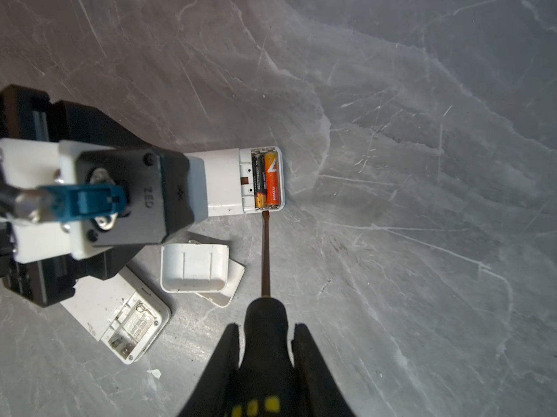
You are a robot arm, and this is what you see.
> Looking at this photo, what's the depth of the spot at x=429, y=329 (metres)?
About 0.205 m.
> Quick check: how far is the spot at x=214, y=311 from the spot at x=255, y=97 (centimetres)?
About 19.0 cm.
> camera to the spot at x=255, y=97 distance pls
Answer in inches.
About 8.6 in.
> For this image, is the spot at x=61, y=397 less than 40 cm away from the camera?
Yes.
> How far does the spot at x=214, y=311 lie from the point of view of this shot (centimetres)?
About 21.4 cm.
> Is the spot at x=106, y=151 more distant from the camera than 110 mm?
No.
